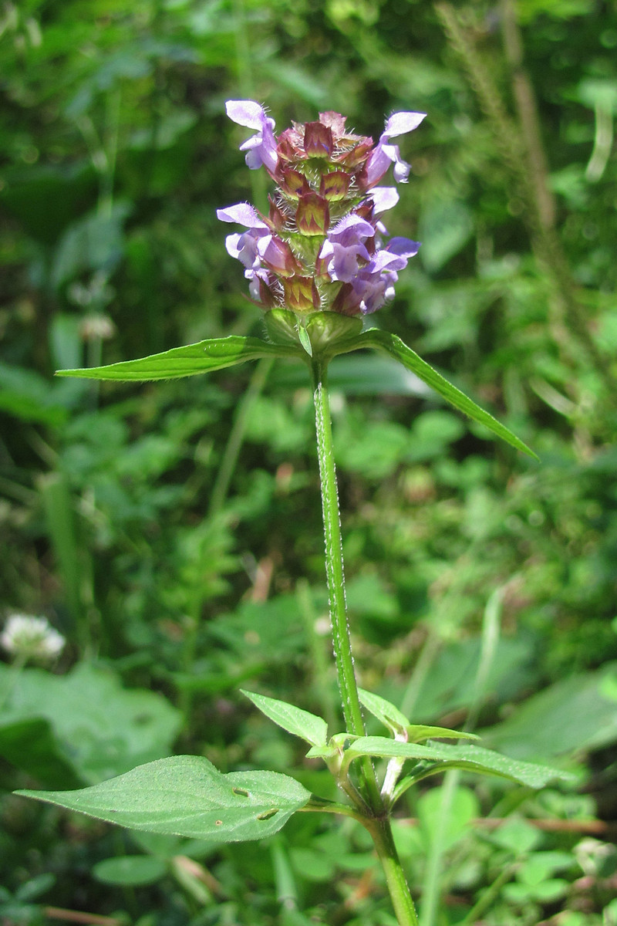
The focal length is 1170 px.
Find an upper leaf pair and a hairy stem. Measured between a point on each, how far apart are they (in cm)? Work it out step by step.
Upper leaf pair: pixel (299, 346), depth ≈ 18.6 cm
Hairy stem: pixel (335, 563), depth ≈ 17.6 cm
Offset across the image ≈ 3.4 cm
Depth offset = 18.6 − 17.6 = 1.0 cm
Total distance = √(offset across the image² + depth offset²) = √(3.4² + 1.0²) = 3.5 cm
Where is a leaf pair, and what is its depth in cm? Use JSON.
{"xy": [272, 791], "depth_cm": 16.4}
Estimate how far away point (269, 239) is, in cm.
18.2
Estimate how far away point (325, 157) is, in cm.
18.2
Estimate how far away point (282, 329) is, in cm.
18.4
